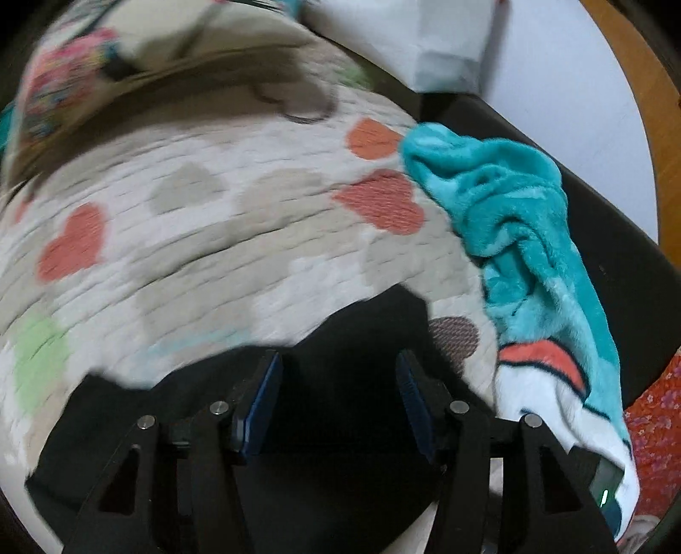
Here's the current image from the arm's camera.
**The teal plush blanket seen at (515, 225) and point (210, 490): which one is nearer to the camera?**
point (210, 490)

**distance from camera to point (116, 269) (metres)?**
roughly 0.156 metres

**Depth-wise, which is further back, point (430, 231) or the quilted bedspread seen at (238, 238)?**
point (430, 231)

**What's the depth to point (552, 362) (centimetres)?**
roughly 18.3 centimetres

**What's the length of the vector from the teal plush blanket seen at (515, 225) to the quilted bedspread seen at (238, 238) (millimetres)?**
roughly 243 millimetres

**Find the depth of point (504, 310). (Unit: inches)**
roughly 9.0 inches

